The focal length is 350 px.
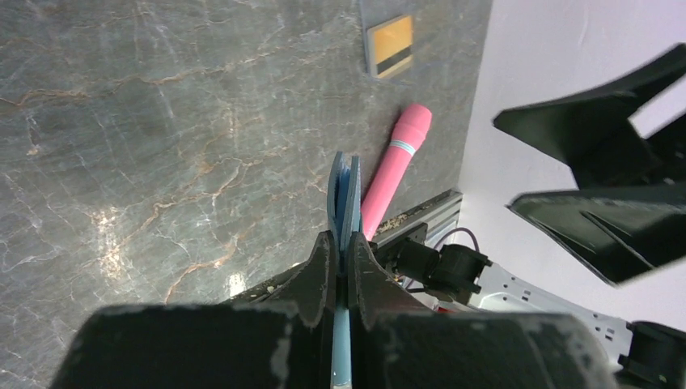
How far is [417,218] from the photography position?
0.670m

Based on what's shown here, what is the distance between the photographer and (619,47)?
24.18 inches

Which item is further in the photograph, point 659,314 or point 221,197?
point 659,314

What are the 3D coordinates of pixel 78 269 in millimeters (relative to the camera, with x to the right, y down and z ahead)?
(-178, 48, 228)

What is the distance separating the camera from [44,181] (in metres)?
0.202

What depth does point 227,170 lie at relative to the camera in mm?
301

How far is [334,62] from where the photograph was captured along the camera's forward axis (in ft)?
1.217

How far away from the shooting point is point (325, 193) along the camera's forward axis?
16.51 inches

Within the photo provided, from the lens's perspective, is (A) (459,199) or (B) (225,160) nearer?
(B) (225,160)

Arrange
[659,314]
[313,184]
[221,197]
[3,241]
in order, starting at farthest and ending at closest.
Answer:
1. [659,314]
2. [313,184]
3. [221,197]
4. [3,241]

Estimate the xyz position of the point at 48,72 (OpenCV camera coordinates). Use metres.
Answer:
(-0.165, -0.068, 0.191)

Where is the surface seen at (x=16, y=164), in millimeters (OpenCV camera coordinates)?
(-183, -17, 191)

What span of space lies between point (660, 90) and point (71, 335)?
426mm

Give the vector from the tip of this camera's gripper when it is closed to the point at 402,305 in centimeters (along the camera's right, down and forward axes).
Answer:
(1.4, 0.5, -7.4)

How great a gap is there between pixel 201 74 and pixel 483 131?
66.3 centimetres

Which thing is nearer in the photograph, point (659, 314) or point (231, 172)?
point (231, 172)

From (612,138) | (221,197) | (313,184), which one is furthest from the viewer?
(313,184)

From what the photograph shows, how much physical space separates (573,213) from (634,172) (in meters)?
0.077

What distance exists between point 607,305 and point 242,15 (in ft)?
2.845

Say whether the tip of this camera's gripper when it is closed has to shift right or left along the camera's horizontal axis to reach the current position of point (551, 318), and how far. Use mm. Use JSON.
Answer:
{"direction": "right", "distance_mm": 21}

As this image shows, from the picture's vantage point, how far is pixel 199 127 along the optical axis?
27.0cm

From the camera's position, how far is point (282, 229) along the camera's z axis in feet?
1.237

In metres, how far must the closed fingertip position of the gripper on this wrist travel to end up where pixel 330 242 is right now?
0.021

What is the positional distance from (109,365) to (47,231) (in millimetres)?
242

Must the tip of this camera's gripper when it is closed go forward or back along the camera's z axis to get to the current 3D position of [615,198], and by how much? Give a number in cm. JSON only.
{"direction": "forward", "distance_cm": 3.2}

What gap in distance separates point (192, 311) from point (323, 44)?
1.172 feet

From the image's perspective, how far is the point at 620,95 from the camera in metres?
0.235
